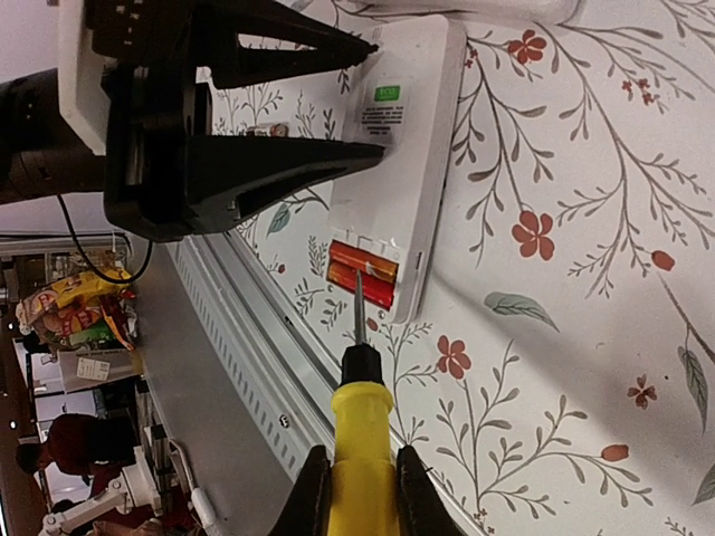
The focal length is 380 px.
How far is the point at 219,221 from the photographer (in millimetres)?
150

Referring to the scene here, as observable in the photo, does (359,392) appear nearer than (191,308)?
Yes

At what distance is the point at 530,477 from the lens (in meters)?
0.13

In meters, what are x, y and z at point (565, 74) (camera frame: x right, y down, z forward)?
(0.075, -0.070, 0.112)

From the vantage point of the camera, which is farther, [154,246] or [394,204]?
[154,246]

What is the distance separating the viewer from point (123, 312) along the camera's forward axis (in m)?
0.66

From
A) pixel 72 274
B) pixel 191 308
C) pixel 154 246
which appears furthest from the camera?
pixel 72 274

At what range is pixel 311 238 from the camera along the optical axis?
0.23m

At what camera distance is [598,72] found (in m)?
0.10

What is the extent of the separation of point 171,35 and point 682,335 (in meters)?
0.17

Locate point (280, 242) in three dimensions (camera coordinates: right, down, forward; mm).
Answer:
(-52, -15, 250)

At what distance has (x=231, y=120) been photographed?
30.3 cm

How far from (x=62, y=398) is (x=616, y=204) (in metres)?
4.14

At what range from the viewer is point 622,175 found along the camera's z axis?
103 mm

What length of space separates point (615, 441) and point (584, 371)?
1.19 inches

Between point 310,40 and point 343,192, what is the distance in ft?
0.23

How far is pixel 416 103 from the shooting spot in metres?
0.14
